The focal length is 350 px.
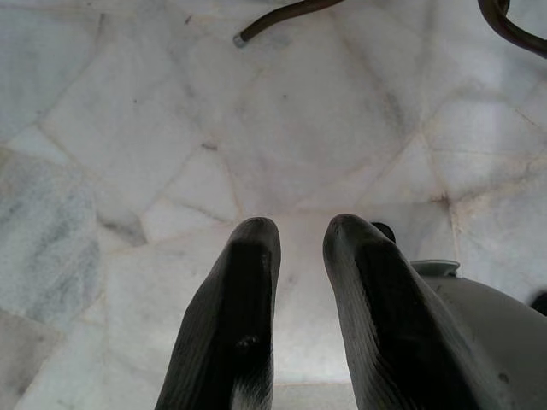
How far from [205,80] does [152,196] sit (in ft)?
0.860

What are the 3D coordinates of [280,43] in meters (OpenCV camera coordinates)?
(0.009, -0.328, 0.702)

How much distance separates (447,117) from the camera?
0.655 meters

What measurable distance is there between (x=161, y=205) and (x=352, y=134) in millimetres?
405

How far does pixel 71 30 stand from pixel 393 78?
74.4 centimetres

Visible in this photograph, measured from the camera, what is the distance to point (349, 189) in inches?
26.08

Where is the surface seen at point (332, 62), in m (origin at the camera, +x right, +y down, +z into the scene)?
(0.112, -0.281, 0.686)

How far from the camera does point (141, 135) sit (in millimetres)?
723

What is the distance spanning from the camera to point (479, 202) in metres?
0.639

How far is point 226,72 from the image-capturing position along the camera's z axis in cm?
71.1

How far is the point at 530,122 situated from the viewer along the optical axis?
64.1 centimetres

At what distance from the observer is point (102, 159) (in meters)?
0.731

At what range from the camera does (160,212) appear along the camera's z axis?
0.703 m

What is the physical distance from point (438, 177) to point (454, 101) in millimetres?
149

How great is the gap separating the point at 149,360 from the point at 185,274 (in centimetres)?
18.5

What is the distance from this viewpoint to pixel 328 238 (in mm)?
105

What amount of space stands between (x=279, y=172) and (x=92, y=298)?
457mm

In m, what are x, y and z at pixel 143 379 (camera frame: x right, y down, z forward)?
(-0.264, 0.347, 0.686)
